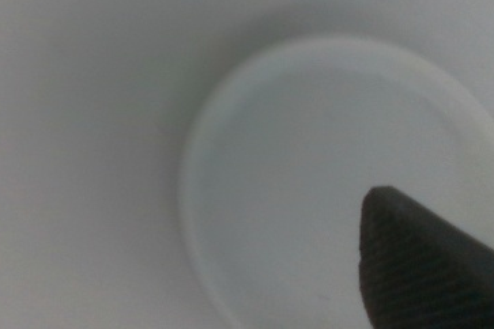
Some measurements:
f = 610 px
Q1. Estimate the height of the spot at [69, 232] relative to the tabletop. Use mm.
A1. 0 millimetres

